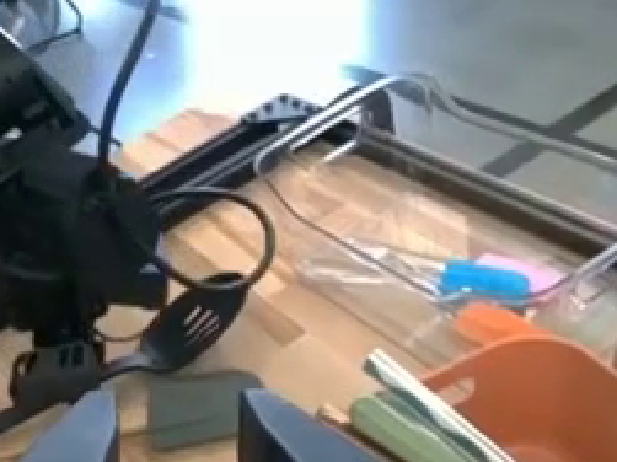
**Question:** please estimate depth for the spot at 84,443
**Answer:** about 8.3 cm

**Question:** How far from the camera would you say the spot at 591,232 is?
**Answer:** about 64.5 cm

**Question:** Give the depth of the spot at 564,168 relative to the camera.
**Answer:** about 212.2 cm

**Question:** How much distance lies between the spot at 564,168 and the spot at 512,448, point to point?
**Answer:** about 170.9 cm

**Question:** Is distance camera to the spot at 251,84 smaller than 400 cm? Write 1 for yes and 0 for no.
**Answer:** 1

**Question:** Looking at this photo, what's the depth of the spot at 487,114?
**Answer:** about 241.8 cm

